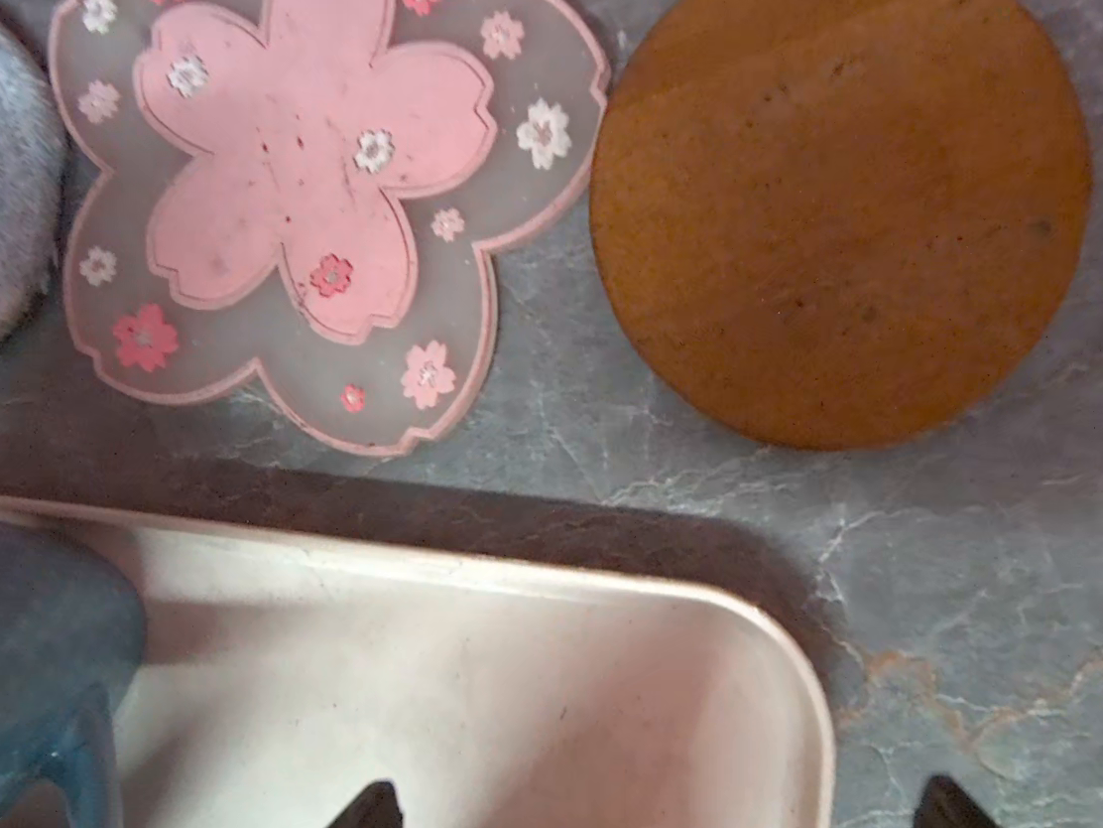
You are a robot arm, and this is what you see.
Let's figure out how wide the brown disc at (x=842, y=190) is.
Approximately 10.9 cm
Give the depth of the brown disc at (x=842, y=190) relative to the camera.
Approximately 15.1 cm
